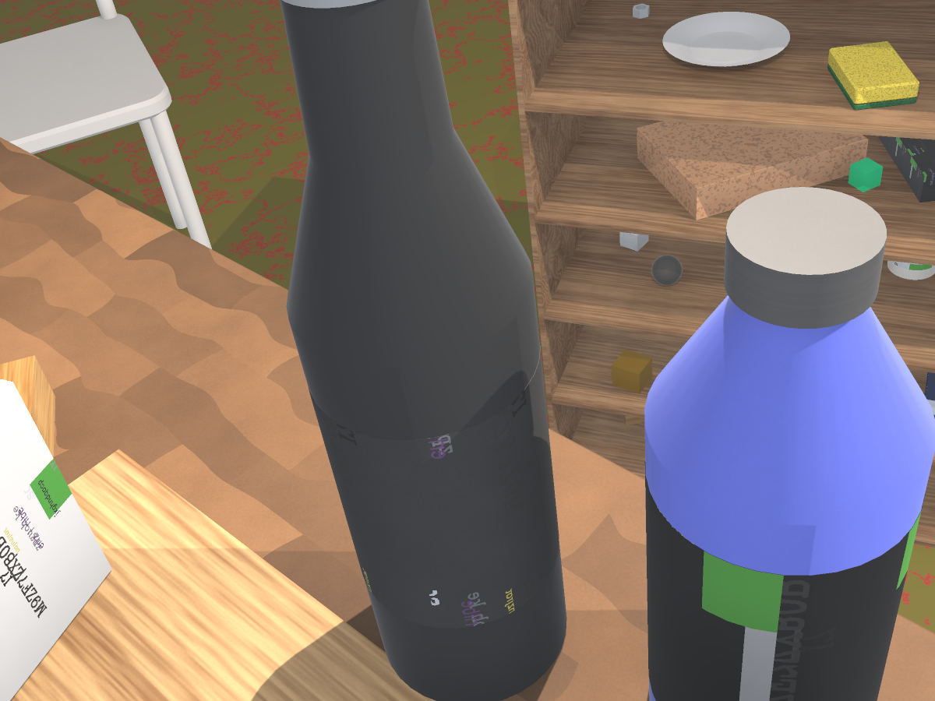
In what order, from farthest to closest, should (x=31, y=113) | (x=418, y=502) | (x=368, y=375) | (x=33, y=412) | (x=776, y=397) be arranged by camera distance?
(x=31, y=113) > (x=33, y=412) > (x=418, y=502) > (x=368, y=375) > (x=776, y=397)

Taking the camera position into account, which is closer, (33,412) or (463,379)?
(463,379)

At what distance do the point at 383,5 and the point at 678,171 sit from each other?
43.40 inches

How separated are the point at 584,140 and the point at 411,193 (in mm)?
1236

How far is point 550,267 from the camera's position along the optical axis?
1.393 meters

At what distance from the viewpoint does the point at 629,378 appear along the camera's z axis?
1472 mm

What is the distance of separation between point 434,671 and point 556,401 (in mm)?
1182

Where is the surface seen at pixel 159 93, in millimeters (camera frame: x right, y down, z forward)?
(-485, -405, 1690)

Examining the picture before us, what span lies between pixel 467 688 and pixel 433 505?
0.082m

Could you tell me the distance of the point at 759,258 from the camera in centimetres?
20.4

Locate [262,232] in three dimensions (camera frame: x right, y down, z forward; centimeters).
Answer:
(-42.1, -24.2, 220.0)

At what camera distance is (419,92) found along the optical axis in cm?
21.5

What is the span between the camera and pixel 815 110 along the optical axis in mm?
1117

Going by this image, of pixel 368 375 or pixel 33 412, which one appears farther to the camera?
pixel 33 412

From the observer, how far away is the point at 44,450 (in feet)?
1.121

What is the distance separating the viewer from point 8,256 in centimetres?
55.5

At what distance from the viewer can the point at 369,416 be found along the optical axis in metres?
0.249

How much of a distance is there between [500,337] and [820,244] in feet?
0.240

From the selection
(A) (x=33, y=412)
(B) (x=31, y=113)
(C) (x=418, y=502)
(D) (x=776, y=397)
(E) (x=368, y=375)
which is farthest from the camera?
(B) (x=31, y=113)

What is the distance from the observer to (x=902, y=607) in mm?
1357

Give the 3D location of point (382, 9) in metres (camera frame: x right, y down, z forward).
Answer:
(-0.016, -0.064, 0.202)

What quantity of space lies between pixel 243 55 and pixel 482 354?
2.817 metres
